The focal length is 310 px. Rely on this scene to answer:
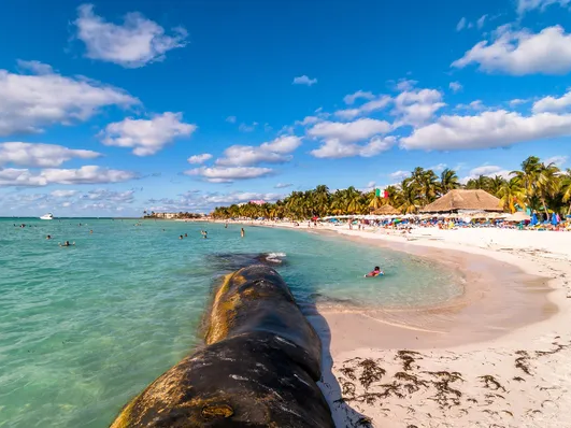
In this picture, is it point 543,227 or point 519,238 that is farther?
point 543,227

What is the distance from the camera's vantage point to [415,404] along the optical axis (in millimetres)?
5149

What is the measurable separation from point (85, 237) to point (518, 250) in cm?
6065

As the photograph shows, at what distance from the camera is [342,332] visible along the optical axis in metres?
8.87

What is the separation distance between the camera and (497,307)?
11099mm

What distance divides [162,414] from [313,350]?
399 cm

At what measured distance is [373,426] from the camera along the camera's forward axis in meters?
4.70

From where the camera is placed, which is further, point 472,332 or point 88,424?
point 472,332

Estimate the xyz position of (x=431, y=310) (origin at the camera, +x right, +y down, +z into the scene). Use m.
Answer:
(5.09, 3.36, 10.92)

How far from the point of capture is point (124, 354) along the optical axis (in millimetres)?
7809

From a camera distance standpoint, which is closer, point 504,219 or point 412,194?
point 504,219

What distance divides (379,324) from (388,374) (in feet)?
11.2

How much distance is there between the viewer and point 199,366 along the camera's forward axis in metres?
4.11

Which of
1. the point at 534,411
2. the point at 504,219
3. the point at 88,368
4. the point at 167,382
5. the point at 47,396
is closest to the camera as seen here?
the point at 167,382

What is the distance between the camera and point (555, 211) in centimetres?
4917

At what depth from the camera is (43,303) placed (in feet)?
40.3

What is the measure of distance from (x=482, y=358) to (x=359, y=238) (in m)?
41.2

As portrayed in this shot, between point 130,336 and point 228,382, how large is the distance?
6.58m

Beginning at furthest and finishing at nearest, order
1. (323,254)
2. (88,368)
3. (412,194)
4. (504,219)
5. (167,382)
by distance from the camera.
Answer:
(412,194)
(504,219)
(323,254)
(88,368)
(167,382)

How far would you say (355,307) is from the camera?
11.6m

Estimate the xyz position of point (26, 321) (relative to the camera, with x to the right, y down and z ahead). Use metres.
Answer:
(-8.45, 3.50, 10.26)

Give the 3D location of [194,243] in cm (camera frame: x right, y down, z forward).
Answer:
(-1218, 399, 4196)

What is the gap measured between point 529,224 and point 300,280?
43211 millimetres
